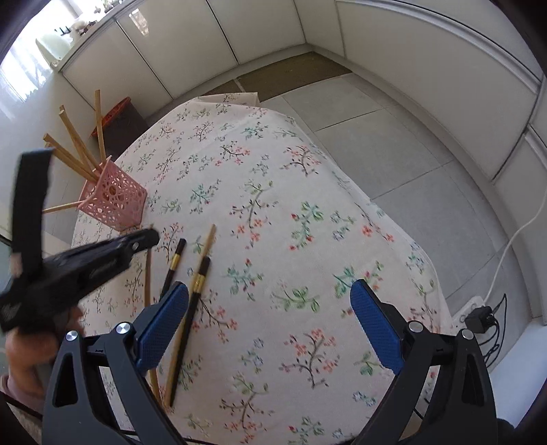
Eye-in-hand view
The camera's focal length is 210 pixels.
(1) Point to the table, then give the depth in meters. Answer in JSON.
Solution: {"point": [307, 191], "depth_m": 0.23}
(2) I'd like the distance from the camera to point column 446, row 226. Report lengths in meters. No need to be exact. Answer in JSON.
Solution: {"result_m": 0.38}
